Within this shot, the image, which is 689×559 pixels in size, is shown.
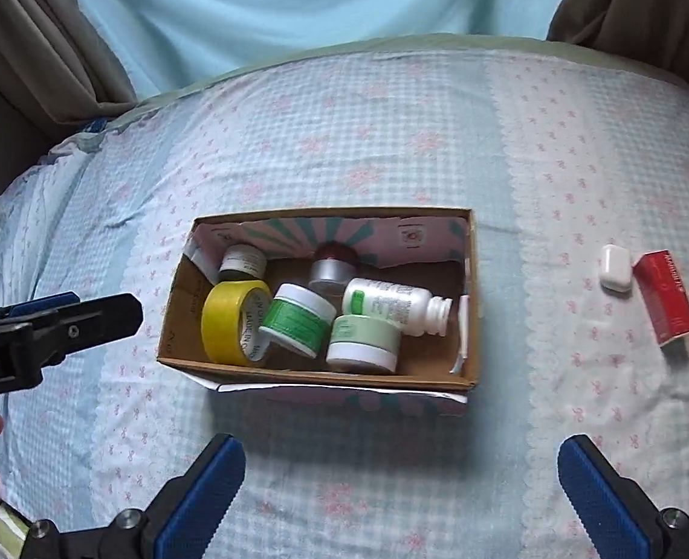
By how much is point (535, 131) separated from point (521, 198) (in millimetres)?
138

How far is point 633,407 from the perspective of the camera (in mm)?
287

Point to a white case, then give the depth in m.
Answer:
(616, 269), 0.342 m

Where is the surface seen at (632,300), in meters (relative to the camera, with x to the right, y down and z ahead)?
(0.331, 0.013, 0.336)

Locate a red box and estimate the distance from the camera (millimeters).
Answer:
[669, 299], 288 millimeters

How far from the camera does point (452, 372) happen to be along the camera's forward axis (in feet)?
1.089

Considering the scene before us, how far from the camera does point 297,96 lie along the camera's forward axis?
629mm

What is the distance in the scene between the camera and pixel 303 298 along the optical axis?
37.1 centimetres

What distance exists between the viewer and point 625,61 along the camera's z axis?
0.513 metres

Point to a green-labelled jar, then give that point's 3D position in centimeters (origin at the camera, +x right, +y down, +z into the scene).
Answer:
[299, 319], at (-4.5, 3.9, 36.4)

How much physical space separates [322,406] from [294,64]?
0.668m

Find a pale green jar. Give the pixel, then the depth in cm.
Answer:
(364, 344), 33.5 cm

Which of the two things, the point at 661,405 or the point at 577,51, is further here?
the point at 577,51

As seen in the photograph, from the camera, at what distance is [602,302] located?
0.347 meters

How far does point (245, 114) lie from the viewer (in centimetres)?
65.0

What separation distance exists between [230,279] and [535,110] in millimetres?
507

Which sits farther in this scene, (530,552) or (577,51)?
(577,51)

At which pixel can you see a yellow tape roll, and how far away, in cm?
(232, 322), 35.0 cm

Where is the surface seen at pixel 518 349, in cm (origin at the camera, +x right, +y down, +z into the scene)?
(18.3, 7.1, 35.5)

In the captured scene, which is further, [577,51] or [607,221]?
[577,51]

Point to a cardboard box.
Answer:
[469, 296]

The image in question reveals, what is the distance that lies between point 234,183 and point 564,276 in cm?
49.2

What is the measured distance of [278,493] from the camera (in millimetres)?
347
